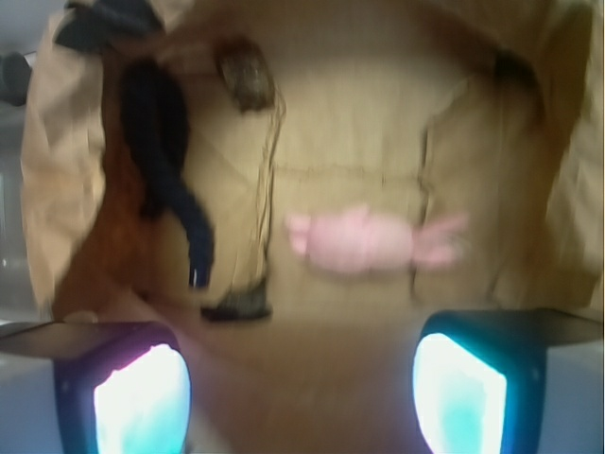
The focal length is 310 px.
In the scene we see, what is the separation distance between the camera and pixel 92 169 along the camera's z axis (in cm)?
12.2

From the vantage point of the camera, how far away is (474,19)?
153 mm

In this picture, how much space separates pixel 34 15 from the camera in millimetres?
195

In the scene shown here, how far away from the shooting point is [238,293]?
0.21 metres

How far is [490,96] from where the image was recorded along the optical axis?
193mm

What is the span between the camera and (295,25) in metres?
0.20

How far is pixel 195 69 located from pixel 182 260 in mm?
134

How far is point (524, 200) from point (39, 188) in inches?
10.53

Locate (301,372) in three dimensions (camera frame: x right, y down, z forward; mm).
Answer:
(10, 101, 221)

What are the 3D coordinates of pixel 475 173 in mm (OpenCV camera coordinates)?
(125, -39, 203)

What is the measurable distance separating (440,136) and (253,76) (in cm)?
12.8

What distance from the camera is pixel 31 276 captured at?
111mm

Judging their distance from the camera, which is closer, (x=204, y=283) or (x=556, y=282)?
(x=556, y=282)

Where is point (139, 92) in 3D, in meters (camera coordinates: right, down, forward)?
(-0.085, -0.080, 0.173)

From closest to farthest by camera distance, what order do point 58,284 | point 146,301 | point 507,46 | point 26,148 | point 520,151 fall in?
point 58,284 < point 26,148 < point 507,46 < point 520,151 < point 146,301

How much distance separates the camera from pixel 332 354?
0.22 meters

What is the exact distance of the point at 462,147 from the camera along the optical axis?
202 millimetres

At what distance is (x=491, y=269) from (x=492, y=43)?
0.483 ft

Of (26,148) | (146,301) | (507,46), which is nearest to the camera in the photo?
(26,148)

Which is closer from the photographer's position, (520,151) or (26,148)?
(26,148)

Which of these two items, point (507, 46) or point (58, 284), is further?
point (507, 46)

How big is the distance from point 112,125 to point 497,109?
0.24 meters
